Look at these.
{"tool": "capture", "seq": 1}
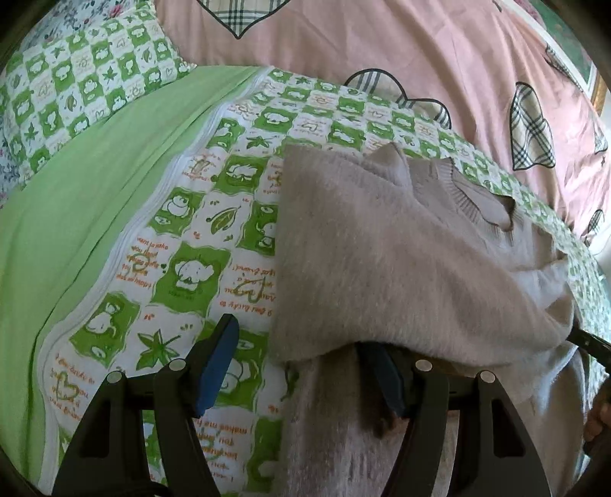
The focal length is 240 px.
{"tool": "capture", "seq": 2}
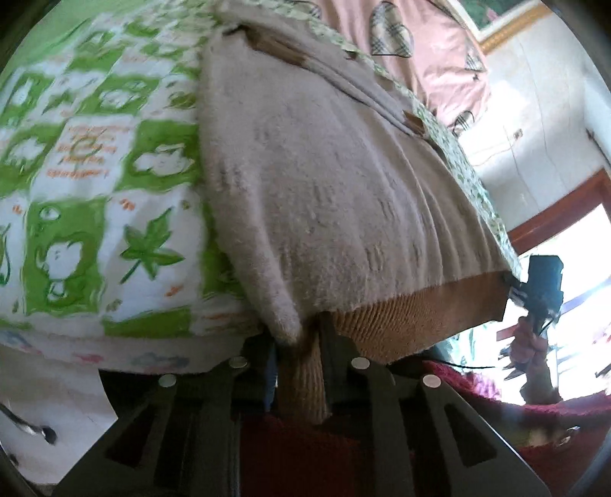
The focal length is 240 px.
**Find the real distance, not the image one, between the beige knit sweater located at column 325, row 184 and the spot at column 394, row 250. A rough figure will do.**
7 cm.

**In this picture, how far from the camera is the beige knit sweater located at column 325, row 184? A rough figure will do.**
14 cm.

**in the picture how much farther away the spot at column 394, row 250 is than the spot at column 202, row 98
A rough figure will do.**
5 cm.

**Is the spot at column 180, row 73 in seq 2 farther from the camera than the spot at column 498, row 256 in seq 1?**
No.

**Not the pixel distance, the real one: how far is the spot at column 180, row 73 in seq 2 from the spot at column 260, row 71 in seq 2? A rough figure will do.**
8 cm.

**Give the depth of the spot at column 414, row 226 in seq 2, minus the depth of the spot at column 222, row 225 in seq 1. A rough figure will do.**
3 cm.

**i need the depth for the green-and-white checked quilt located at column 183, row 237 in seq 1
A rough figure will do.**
15 cm.

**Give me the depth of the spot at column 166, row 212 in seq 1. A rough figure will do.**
15 cm.

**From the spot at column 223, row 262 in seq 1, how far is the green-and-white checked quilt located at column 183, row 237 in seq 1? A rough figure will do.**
4 cm.

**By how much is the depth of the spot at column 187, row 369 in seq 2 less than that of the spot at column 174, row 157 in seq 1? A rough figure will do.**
9 cm.

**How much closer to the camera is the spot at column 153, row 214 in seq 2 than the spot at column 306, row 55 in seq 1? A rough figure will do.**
20 cm.

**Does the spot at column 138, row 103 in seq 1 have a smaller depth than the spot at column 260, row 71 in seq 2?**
No.

